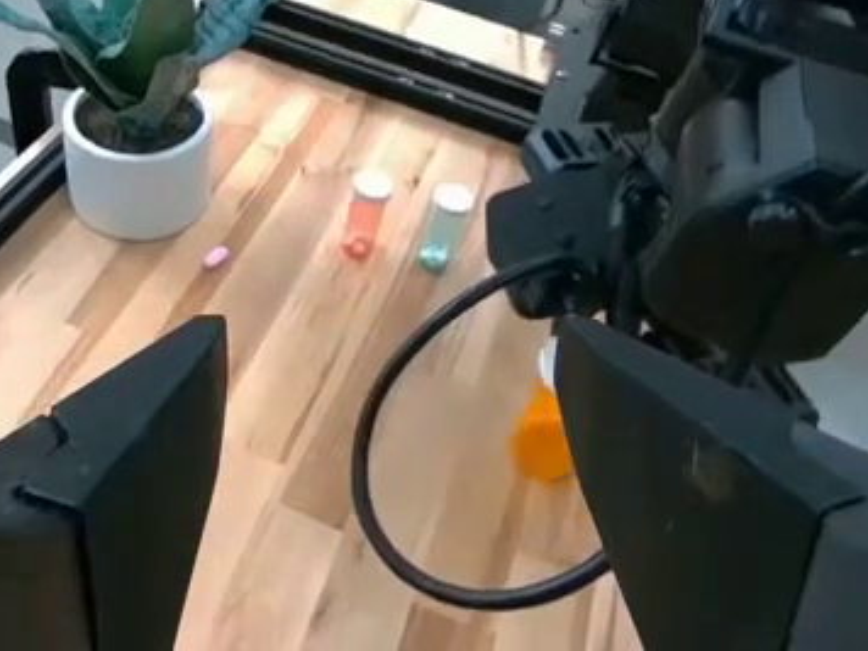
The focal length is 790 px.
**Question:** Identify whether the white cap at (x=452, y=196) is left or right of the gripper in the image.
**Answer:** right

**Question:** How much reach is still needed along the approach axis to get level with the white cap at (x=452, y=196)? Answer in cm. Just the number.
**Answer:** 42.8

